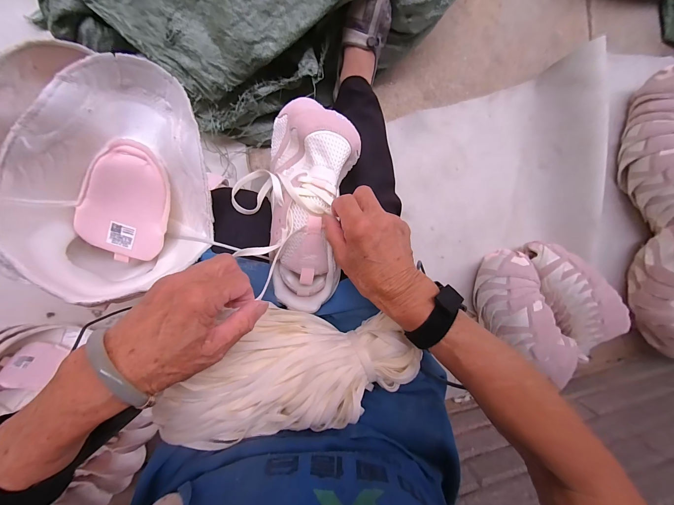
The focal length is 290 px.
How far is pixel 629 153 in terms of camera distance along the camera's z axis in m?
0.779

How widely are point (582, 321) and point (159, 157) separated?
0.897 metres

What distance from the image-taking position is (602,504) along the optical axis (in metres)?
0.200

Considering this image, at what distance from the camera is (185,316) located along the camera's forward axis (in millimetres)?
199

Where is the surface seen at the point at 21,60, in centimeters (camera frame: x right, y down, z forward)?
(-24.2, -14.7, 21.9)

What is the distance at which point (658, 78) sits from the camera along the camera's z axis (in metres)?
0.764

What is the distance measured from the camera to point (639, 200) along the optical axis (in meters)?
0.787

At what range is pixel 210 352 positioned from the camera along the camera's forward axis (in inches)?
8.30

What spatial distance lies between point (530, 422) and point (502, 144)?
72.9 centimetres

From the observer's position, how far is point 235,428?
29.3 centimetres

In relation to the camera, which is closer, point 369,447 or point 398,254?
point 398,254

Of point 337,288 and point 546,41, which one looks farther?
point 546,41

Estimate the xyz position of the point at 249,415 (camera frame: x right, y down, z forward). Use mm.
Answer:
(-87, 161, 283)

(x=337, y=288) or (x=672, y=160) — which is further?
(x=672, y=160)

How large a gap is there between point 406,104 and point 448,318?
632 millimetres

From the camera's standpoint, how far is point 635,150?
30.12 inches

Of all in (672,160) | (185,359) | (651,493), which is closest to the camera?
(185,359)

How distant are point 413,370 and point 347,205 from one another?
18.6 centimetres

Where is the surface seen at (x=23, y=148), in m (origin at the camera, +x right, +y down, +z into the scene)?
(-0.256, -0.085, 0.234)

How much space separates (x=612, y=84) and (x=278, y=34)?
3.150ft

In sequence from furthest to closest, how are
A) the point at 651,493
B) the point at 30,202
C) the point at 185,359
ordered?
1. the point at 651,493
2. the point at 30,202
3. the point at 185,359

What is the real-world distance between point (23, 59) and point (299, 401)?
0.370m

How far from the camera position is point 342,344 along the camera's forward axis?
0.316 m
